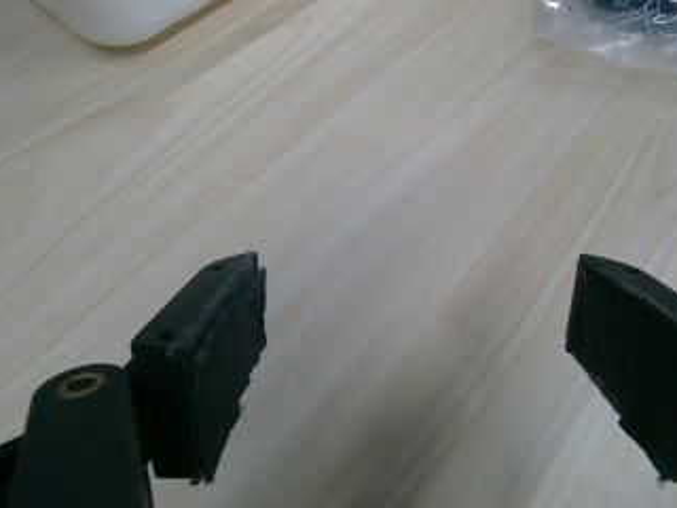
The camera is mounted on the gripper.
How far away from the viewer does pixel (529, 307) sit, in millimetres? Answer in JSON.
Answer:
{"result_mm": 146}
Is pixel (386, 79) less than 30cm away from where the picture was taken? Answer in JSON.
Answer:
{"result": true}
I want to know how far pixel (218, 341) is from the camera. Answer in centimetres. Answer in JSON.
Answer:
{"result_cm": 7.8}
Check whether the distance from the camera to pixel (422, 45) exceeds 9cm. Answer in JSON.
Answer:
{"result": true}
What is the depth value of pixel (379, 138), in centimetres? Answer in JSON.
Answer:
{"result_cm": 18.0}
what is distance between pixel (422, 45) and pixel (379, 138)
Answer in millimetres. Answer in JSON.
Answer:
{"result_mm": 58}
